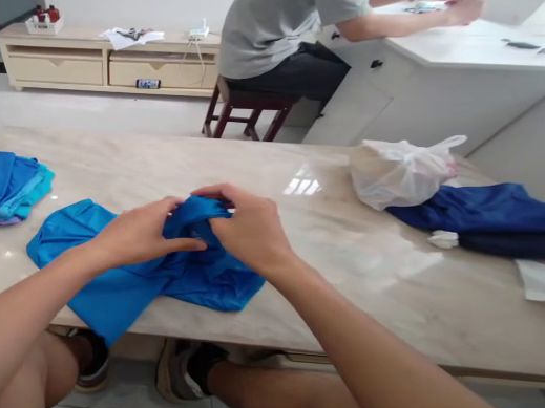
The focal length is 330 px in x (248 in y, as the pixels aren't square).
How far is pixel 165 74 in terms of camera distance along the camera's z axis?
6.238 ft

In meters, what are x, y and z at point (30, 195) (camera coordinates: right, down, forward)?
(-0.478, -0.020, 0.560)

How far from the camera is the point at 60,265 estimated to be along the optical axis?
0.269m

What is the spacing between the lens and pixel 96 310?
45.0 centimetres

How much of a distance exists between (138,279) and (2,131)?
77.1 centimetres

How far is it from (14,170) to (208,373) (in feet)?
2.201

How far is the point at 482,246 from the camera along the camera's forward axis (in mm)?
876

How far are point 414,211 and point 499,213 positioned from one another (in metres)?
0.124

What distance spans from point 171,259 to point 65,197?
0.320 meters

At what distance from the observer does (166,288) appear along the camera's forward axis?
1.724 ft

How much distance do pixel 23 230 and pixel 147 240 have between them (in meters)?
0.370

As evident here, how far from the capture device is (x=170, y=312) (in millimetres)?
518

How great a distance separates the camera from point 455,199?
3.041 ft

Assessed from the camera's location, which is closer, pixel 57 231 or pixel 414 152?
pixel 57 231

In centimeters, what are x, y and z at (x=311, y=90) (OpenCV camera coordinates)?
(13.0, -56.0, 137.7)

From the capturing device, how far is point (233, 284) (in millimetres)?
586

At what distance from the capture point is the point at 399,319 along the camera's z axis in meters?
0.688

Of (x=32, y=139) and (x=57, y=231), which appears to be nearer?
(x=57, y=231)

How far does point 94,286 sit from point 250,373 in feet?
0.971

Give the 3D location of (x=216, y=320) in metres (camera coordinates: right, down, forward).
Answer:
(-0.083, 0.244, 0.538)
